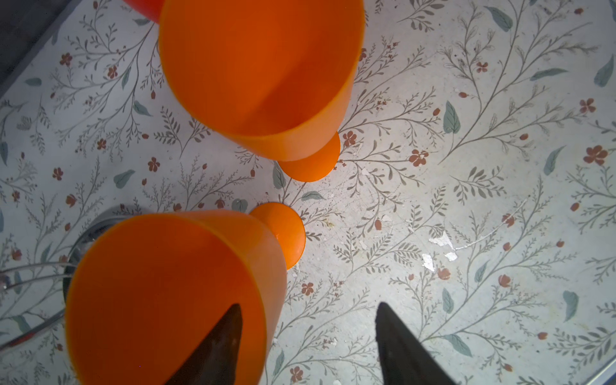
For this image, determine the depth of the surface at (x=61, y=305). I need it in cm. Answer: About 28.1 cm.
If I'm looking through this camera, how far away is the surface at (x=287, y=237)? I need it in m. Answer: Its depth is about 0.243 m.
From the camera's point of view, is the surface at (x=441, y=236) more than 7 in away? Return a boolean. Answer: True
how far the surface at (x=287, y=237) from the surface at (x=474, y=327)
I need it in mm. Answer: About 209 mm, straight-line.
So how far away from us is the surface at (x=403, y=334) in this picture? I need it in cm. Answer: I'd estimate 7.5 cm.
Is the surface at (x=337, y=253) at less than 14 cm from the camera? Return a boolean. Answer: False
